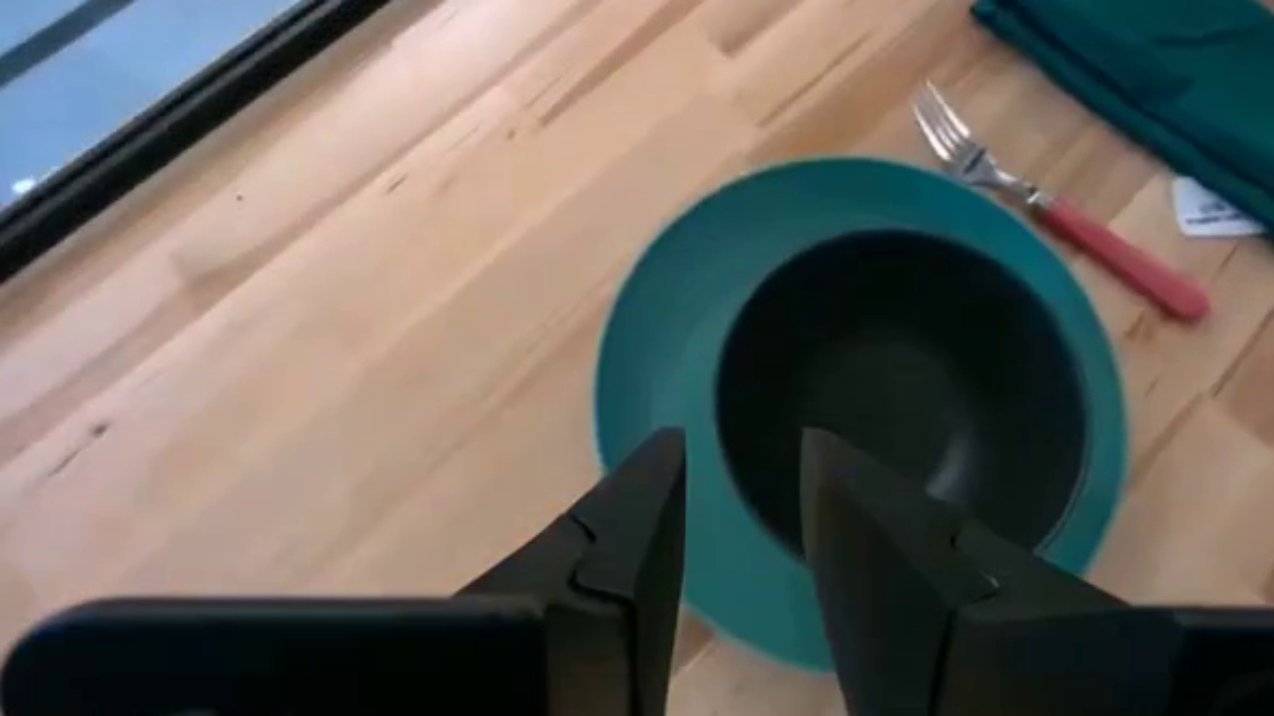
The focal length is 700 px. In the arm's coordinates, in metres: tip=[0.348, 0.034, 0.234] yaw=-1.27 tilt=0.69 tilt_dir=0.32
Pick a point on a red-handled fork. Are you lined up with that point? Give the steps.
Red-handled fork: pixel (1175, 294)
Going straight down, the gripper lands at: (722, 547)
Error right in the image ~ 0.245 m
Error up in the image ~ 0.129 m
Image right, in the arm's axes = (cos(yaw), sin(yaw)) = (cos(-1.27), sin(-1.27)) = (0.296, -0.955)
Image up, in the arm's axes = (-sin(yaw), cos(yaw)) = (0.955, 0.296)
Move = error right * image right + error up * image up = 0.245 * (0.296, -0.955) + 0.129 * (0.955, 0.296) = (0.196, -0.196) m
New position = tip + move = (0.348, 0.034) + (0.196, -0.196) = (0.544, -0.162) m
Distance to move = sqrt(0.196**2 + (-0.196)**2) = 0.277 m
Lined up (within 0.02 m)? 0.277 >= 0.02, so no
